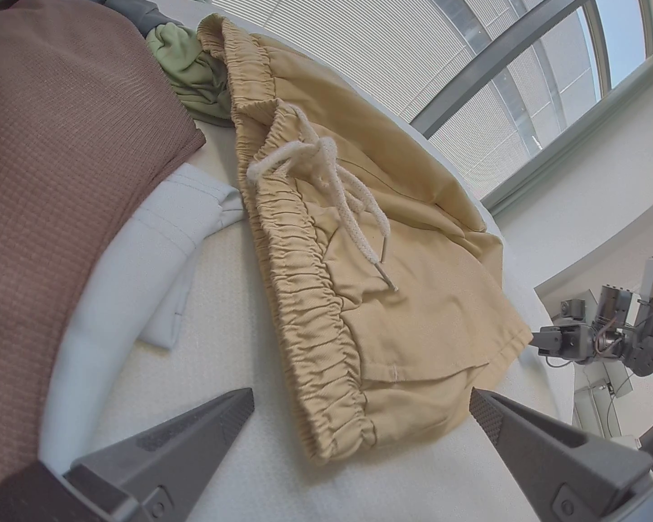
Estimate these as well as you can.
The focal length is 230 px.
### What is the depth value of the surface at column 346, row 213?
approximately 13.4 cm

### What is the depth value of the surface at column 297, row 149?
approximately 12.4 cm

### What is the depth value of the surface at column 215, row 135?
approximately 15.2 cm

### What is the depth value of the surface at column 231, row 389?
approximately 7.5 cm

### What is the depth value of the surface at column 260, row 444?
approximately 6.7 cm

